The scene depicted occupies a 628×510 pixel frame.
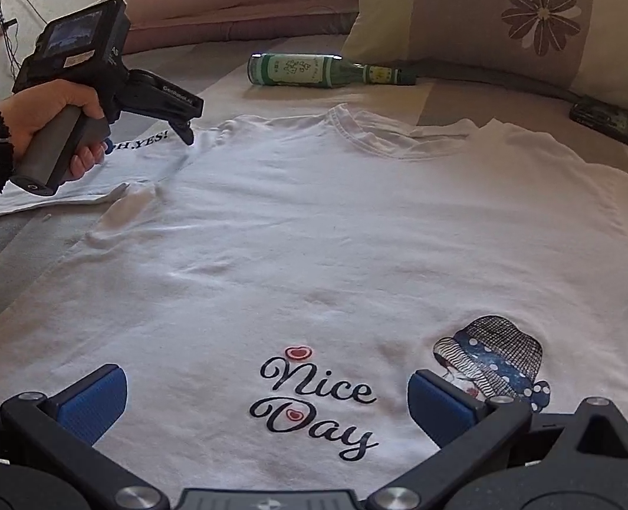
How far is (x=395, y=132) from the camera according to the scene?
1.475 feet

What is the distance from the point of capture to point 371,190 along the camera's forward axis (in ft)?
1.22

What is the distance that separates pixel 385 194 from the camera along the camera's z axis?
0.36 meters

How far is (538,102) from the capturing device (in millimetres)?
498

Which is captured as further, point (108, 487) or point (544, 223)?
point (544, 223)

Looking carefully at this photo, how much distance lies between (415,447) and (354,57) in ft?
1.86

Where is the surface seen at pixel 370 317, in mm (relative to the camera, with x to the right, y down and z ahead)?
(34, 37, 264)

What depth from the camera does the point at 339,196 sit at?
0.37 metres

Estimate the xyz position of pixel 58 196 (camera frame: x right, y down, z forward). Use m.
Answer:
(-0.288, -0.069, 0.436)

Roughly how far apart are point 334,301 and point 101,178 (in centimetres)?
33.4

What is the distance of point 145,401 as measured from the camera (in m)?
0.23

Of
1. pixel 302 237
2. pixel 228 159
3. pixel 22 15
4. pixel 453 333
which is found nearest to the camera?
pixel 453 333

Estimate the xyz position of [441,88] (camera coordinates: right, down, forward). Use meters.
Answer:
(0.174, -0.223, 0.545)

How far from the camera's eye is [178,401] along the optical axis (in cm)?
22.9

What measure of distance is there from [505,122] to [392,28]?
0.737 feet

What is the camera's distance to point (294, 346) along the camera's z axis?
25.3 cm

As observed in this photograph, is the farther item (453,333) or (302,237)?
(302,237)

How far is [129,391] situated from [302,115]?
393 mm

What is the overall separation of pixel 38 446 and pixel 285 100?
0.56 meters

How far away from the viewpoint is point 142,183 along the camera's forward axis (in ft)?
1.42

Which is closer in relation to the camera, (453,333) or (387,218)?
(453,333)

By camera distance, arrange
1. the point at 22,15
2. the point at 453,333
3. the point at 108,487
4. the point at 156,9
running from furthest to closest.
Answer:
the point at 22,15 > the point at 156,9 > the point at 453,333 > the point at 108,487

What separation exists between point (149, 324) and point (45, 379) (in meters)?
0.08
